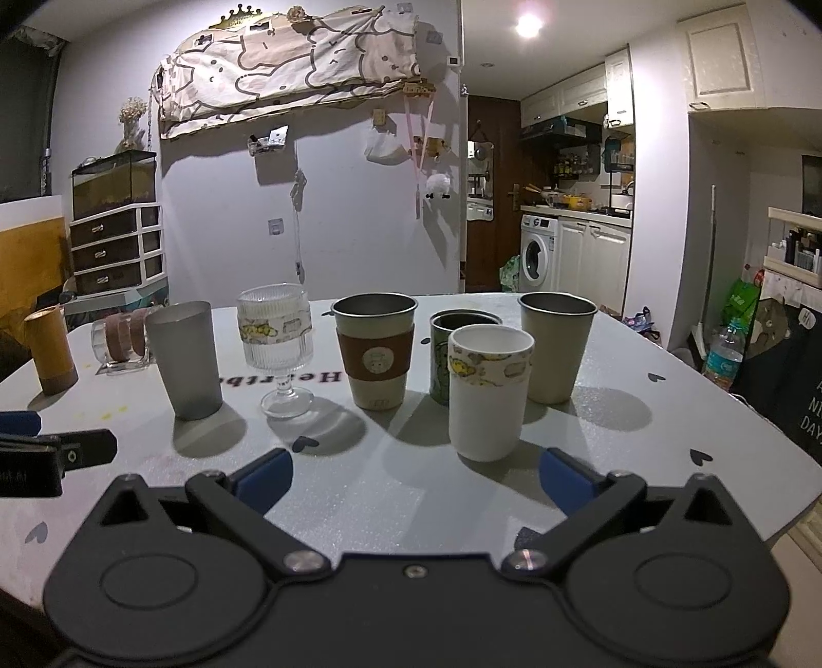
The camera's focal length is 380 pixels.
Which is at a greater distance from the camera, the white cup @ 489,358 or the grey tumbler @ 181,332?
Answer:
grey tumbler
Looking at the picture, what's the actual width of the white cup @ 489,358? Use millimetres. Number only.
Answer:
58
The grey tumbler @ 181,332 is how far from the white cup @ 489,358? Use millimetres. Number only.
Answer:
279
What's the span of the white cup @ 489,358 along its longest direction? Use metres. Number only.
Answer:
0.108
